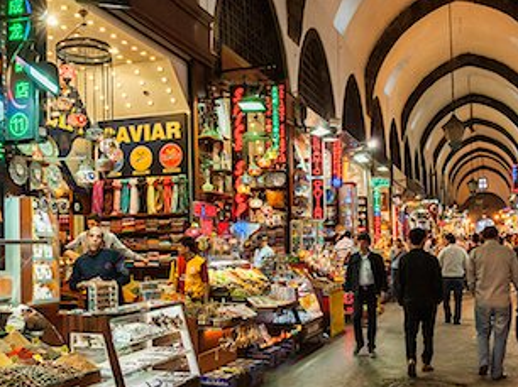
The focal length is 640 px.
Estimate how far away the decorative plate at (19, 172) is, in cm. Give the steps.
Endpoints: (18, 155), (18, 185)
True size ≈ 27.8 cm
Apparent size = 185 − 155 = 30 px
Distance = focal length × true size / apparent size = 640 × 27.8 / 30 = 593.1 cm
